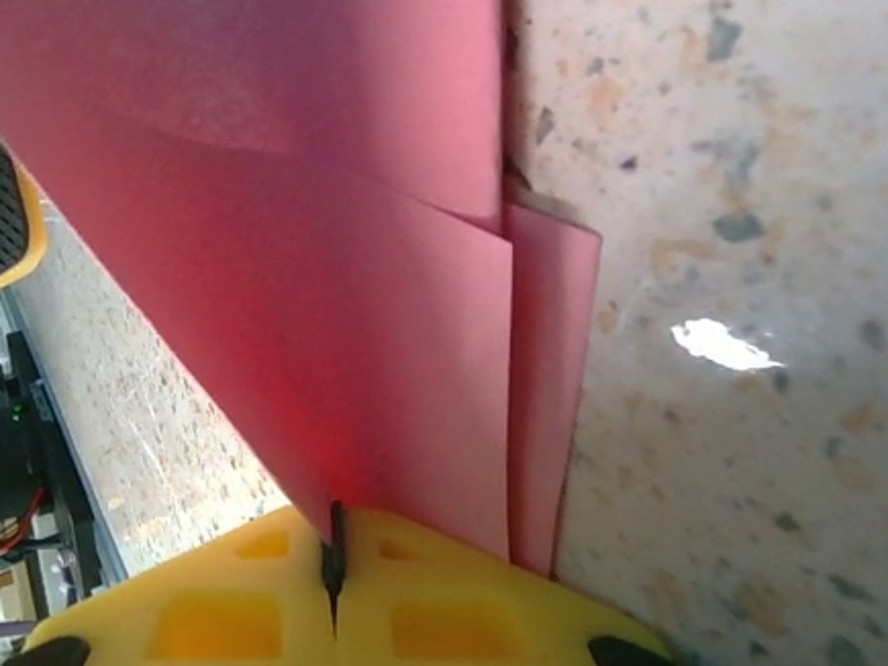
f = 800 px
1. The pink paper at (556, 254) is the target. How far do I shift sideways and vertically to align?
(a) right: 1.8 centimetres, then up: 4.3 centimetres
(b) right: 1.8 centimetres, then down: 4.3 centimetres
(a) right: 1.8 centimetres, then up: 4.3 centimetres
